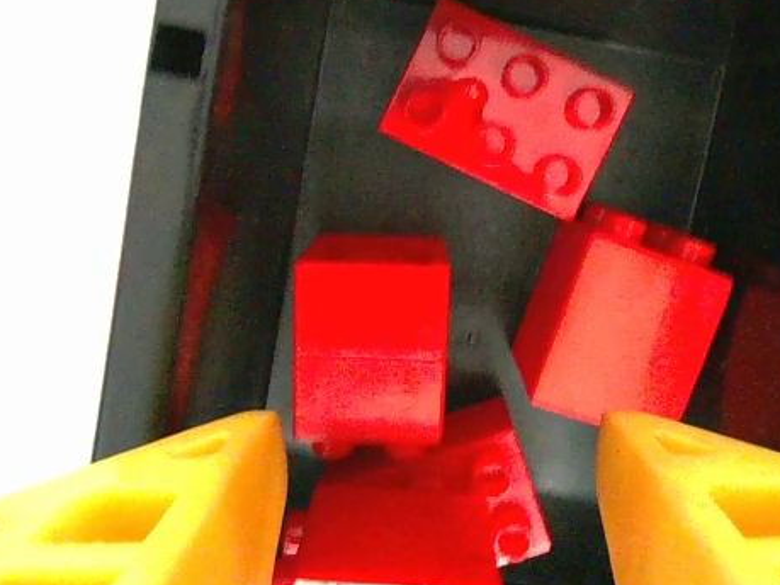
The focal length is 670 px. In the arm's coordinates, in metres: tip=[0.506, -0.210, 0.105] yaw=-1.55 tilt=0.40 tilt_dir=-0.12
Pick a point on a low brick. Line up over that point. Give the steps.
Low brick: pixel (413, 519)
Spot straight below the gripper: (427, 358)
Gap right in the picture ≈ -0.003 m
Gap up in the picture ≈ -0.029 m
Picture right, in the arm's axes = (cos(yaw), sin(yaw)) = (cos(-1.55), sin(-1.55)) = (0.021, -1.000)
Picture up, in the arm's axes = (-sin(yaw), cos(yaw)) = (1.000, 0.021)
Move = gap right × picture right + gap up × picture up = -0.003 × (0.021, -1.000) + (-0.029) × (1.000, 0.021) = (-0.029, 0.002) m
Target = tip + move = (0.506, -0.210) + (-0.029, 0.002) = (0.477, -0.208) m
Length of the move = √((-0.029)² + 0.002²) = 0.029 m
Lined up before the move (within 0.02 m)? 0.029 ≥ 0.02, so no
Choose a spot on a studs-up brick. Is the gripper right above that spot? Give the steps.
Studs-up brick: pixel (505, 107)
Spot straight below the gripper: (427, 358)
Gap right in the picture ≈ 0.018 m
Gap up in the picture ≈ 0.051 m
Picture right, in the arm's axes = (cos(yaw), sin(yaw)) = (cos(-1.55), sin(-1.55)) = (0.021, -1.000)
Picture up, in the arm's axes = (-sin(yaw), cos(yaw)) = (1.000, 0.021)
Move = gap right × picture right + gap up × picture up = 0.018 × (0.021, -1.000) + 0.051 × (1.000, 0.021) = (0.051, -0.017) m
Target = tip + move = (0.506, -0.210) + (0.051, -0.017) = (0.557, -0.227) m
Length of the move = √(0.051² + (-0.017)²) = 0.054 m
Lined up (within 0.02 m)? 0.054 ≥ 0.02, so no
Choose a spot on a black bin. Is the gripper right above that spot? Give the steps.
Black bin: pixel (175, 213)
Spot straight below the gripper: (427, 358)
Gap right in the picture ≈ -0.034 m
Gap up in the picture ≈ 0.034 m
Picture right, in the arm's axes = (cos(yaw), sin(yaw)) = (cos(-1.55), sin(-1.55)) = (0.021, -1.000)
Picture up, in the arm's axes = (-sin(yaw), cos(yaw)) = (1.000, 0.021)
Move = gap right × picture right + gap up × picture up = -0.034 × (0.021, -1.000) + 0.034 × (1.000, 0.021) = (0.033, 0.035) m
Target = tip + move = (0.506, -0.210) + (0.033, 0.035) = (0.539, -0.175) m
Length of the move = √(0.033² + 0.035²) = 0.048 m
Lined up (within 0.02 m)? 0.048 ≥ 0.02, so no
